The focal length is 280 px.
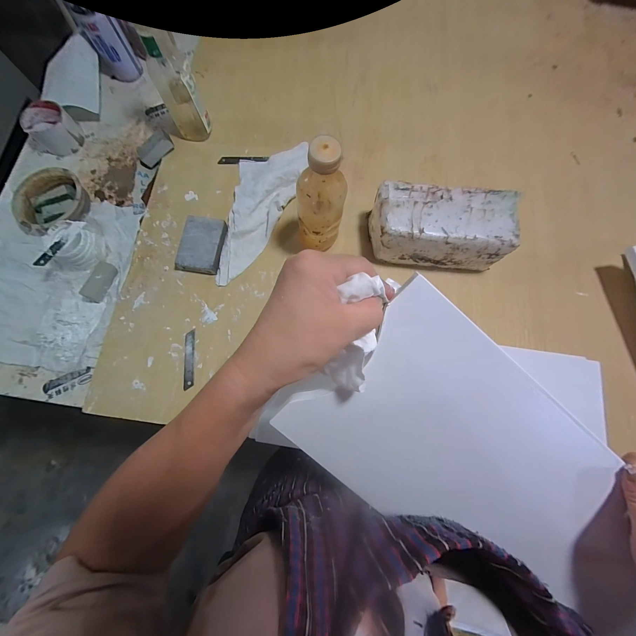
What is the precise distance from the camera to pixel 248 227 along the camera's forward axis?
0.514 meters

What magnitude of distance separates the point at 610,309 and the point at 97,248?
930 mm

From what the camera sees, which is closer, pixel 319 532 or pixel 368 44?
pixel 319 532

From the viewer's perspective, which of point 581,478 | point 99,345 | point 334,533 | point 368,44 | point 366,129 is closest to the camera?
point 334,533

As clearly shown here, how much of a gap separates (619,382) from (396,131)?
2.027 feet

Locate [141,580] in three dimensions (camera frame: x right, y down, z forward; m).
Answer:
(-0.124, 0.184, 0.193)

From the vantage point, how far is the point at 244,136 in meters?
0.575

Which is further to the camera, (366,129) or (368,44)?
(368,44)

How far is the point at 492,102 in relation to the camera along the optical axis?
0.600m

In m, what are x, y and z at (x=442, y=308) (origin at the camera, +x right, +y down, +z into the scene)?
(0.095, -0.007, 0.210)

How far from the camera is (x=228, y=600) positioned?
7.49 inches

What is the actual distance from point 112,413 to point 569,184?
94.7 centimetres

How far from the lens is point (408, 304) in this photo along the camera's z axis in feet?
0.698

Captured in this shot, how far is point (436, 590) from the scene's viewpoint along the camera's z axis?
18.8cm

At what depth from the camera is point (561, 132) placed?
0.586 m

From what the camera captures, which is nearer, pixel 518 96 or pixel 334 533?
pixel 334 533

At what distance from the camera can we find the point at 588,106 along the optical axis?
59.9 centimetres

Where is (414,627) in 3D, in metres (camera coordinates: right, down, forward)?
(0.059, 0.188, 0.167)

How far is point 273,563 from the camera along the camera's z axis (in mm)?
199

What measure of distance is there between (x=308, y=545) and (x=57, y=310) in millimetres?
562

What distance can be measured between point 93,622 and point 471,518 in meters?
0.306

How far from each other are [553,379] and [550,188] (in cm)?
38.9

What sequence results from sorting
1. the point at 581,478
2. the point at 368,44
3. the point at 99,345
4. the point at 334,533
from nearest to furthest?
the point at 334,533
the point at 581,478
the point at 99,345
the point at 368,44
